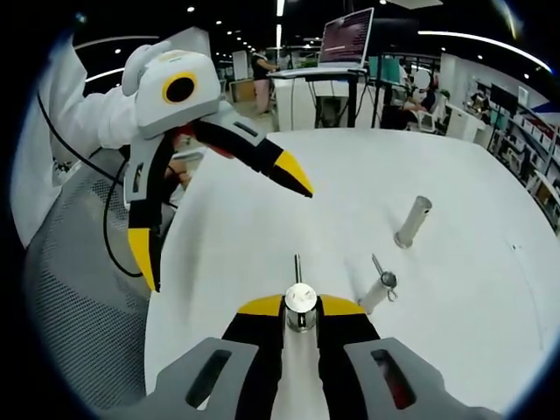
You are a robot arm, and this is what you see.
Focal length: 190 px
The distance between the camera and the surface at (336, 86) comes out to 61.7 in.
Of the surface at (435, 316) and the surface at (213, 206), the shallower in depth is the surface at (435, 316).
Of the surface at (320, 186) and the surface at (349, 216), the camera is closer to the surface at (349, 216).
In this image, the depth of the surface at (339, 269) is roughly 7.2 in.
